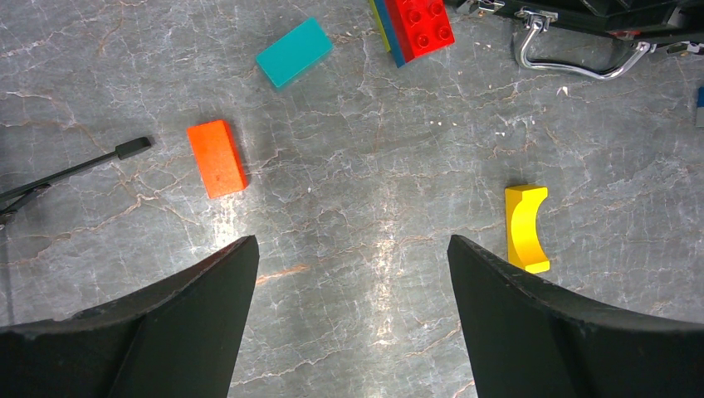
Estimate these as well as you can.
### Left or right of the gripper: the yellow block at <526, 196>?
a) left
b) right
b)

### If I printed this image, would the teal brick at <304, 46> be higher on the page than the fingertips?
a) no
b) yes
b)

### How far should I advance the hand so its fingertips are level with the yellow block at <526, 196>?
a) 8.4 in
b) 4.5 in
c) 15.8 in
b)

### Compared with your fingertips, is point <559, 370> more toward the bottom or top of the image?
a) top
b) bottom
b)

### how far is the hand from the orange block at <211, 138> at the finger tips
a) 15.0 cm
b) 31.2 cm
a)

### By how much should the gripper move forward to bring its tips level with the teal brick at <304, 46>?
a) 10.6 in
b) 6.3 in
b)

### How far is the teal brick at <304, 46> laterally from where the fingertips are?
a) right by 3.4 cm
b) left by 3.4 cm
b)

